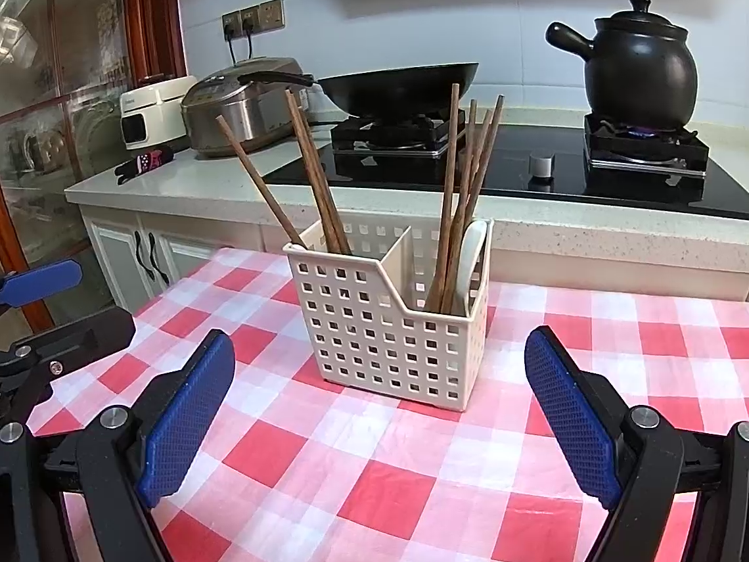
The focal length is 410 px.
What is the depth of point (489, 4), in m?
0.856
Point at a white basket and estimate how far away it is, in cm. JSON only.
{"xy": [375, 338], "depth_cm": 31.4}
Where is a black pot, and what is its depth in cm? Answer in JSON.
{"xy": [641, 73], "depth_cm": 49.3}
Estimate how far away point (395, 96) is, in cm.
66.4
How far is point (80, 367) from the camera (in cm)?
11.5
